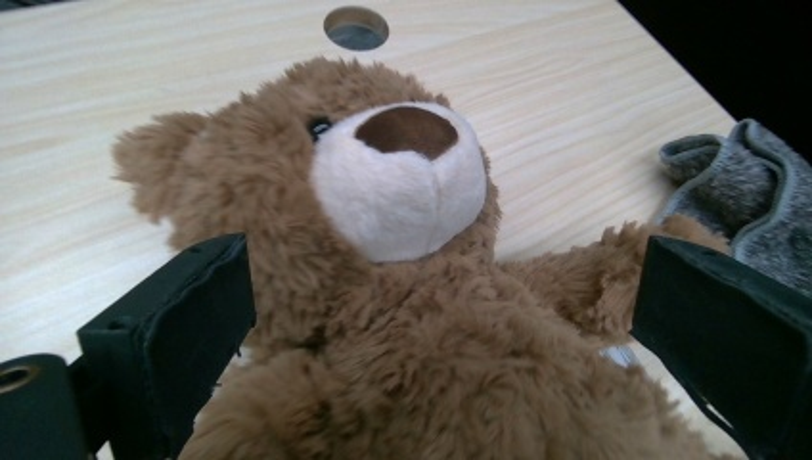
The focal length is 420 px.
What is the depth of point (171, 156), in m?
0.15
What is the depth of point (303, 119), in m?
0.14
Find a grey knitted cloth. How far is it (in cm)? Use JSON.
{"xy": [742, 175], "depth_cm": 24.3}
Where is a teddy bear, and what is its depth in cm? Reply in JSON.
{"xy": [424, 344], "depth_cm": 12.3}
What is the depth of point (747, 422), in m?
0.07
